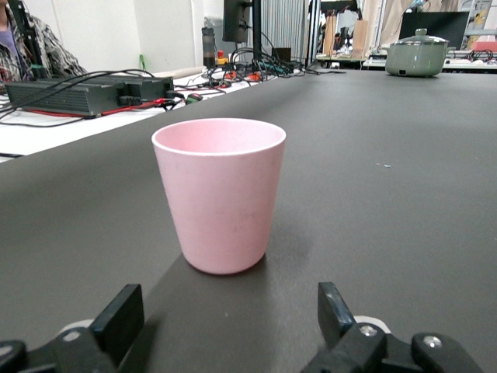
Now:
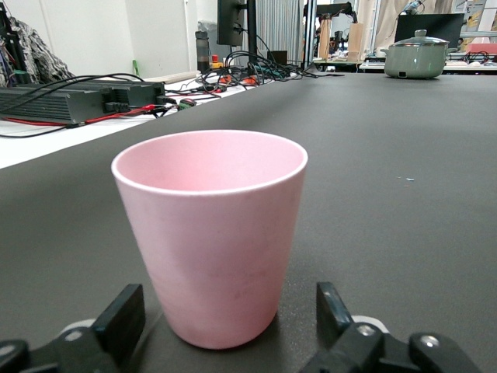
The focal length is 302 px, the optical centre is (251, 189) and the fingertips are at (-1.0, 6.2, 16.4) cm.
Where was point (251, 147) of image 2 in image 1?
[249, 132]
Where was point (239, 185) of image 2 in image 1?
[237, 151]
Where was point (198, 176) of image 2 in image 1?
[209, 147]
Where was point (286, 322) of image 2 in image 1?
[272, 261]
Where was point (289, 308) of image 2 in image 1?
[275, 252]
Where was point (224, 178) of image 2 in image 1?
[226, 148]
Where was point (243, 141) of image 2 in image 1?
[243, 128]
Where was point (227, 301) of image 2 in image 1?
[227, 234]
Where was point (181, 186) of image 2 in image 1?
[199, 150]
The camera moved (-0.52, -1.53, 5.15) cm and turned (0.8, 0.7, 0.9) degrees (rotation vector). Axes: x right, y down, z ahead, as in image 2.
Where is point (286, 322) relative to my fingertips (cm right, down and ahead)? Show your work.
Match in image 1: (272, 261)
Lens distortion: small
Without the rotation = (272, 261) rotated by (-0.8, -0.7, -0.9) degrees = (270, 265)
Parallax in y = 265 − 322 = -57 px
Pixels from centre = 265 − 189 = 76 px
Depth = (focal length × move down − pixels from centre × move ahead) / parallax = (302 × (-1.53) − 76 × 5.15) / (-57) = (-462.06 − 391.4) / (-57) = -853.46 / (-57) = 15.0 cm
Right of the camera = (x − centre x) × depth / focal length = (286 − 251) × 15.0 / 302 = 1.7 cm
Down from the camera = (y − centre y) × depth / focal length = (322 − 189) × 15.0 / 302 = 6.6 cm
From the fingertips = (right, down, depth) − fingertips = (1.7, 6.6, 15.0) − (-1.0, 6.2, 16.4) = (2.7, 0.4, -1.4) cm
Would the fingertips close on that exact spot? maybe
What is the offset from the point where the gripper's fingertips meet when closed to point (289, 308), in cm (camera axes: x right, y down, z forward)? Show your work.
Match in image 1: (275, 252)
Lens distortion: small
Without the rotation = (275, 252) rotated by (-0.8, -0.7, -0.9) degrees = (272, 256)
Parallax in y = 256 − 308 = -52 px
Pixels from centre = 256 − 189 = 67 px
Depth = (focal length × move down − pixels from centre × move ahead) / parallax = (302 × (-1.53) − 67 × 5.15) / (-52) = (-462.06 − 345.05) / (-52) = -807.11 / (-52) = 15.5 cm
Right of the camera = (x − centre x) × depth / focal length = (289 − 251) × 15.5 / 302 = 2.0 cm
Down from the camera = (y − centre y) × depth / focal length = (308 − 189) × 15.5 / 302 = 6.1 cm
From the fingertips = (right, down, depth) − fingertips = (2.0, 6.1, 15.5) − (-1.0, 6.2, 16.4) = (3.0, -0.1, -0.9) cm
Would the fingertips close on that exact spot? maybe
